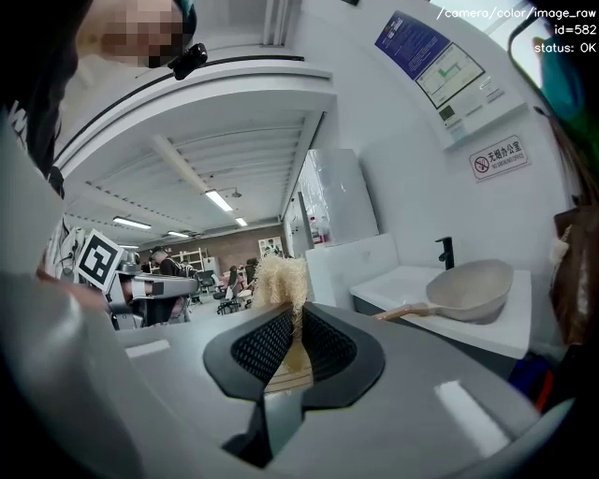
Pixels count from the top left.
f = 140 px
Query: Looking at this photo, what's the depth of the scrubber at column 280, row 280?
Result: ~11.3 centimeters
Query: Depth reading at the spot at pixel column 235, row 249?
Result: ~414.0 centimeters
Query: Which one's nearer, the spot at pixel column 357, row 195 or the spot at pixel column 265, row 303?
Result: The spot at pixel column 265, row 303
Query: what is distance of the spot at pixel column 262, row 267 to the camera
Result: ~12.3 centimeters
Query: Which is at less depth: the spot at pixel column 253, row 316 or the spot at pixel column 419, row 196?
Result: The spot at pixel column 253, row 316
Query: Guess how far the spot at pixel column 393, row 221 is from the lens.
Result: ~82.9 centimeters
